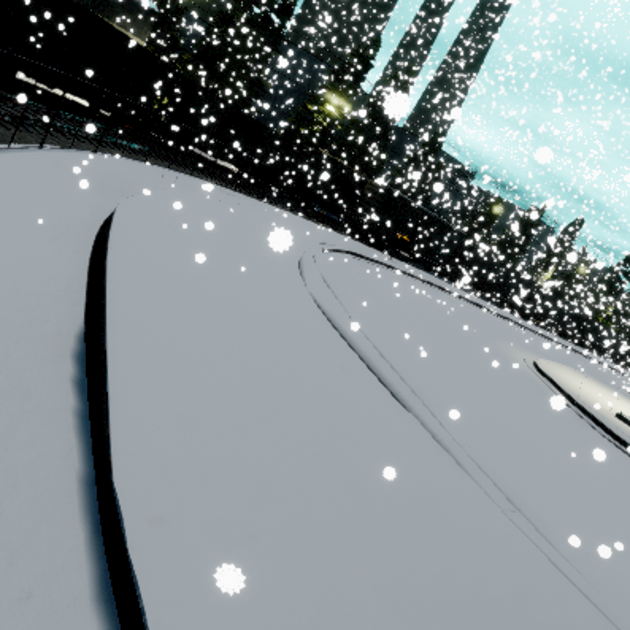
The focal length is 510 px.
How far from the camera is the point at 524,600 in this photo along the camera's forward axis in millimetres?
5116

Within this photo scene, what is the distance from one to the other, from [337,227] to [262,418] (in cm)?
3529

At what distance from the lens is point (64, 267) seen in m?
7.17

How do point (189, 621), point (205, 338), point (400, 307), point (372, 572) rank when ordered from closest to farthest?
1. point (189, 621)
2. point (372, 572)
3. point (205, 338)
4. point (400, 307)

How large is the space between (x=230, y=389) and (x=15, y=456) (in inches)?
97.3

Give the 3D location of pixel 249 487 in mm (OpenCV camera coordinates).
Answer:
(-554, 1460, 4527)

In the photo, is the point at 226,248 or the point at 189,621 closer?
the point at 189,621

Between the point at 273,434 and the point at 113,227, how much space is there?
594cm

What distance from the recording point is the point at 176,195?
16350mm

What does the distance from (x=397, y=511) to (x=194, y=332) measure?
3.42 m

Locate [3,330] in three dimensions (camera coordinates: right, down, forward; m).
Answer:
(-3.07, 0.13, 5.12)

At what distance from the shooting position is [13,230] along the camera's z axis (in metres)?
7.44

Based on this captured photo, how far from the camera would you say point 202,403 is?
5389 mm

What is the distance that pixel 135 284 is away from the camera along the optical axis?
24.4 feet

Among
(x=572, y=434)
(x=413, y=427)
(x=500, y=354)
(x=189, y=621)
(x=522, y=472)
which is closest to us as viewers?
(x=189, y=621)

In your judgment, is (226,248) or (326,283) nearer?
(226,248)

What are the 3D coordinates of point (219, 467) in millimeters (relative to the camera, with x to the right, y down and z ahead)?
(-820, 1295, 4556)

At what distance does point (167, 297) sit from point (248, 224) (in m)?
11.3

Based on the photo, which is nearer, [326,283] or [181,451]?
[181,451]

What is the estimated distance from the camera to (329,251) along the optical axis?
25.5m

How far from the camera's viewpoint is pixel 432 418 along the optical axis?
8813 mm

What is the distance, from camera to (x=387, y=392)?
347 inches

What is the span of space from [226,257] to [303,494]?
25.9 ft
